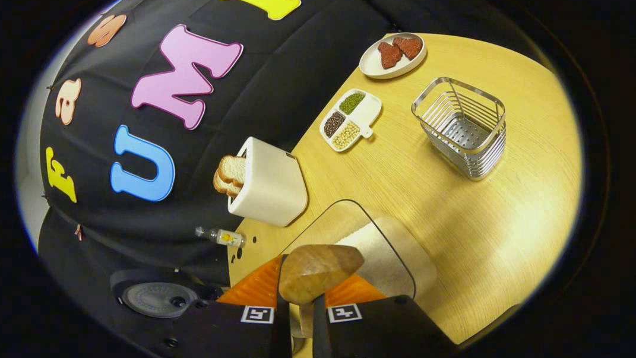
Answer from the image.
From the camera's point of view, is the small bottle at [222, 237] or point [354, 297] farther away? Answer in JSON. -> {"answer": "small bottle at [222, 237]"}
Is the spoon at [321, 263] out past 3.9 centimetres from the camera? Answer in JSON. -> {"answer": true}
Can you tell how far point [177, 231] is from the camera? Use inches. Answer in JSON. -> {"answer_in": 25.7}
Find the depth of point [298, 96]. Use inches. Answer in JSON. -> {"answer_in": 23.8}
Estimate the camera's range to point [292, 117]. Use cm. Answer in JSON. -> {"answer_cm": 64.1}
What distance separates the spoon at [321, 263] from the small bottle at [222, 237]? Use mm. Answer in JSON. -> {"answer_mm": 617}
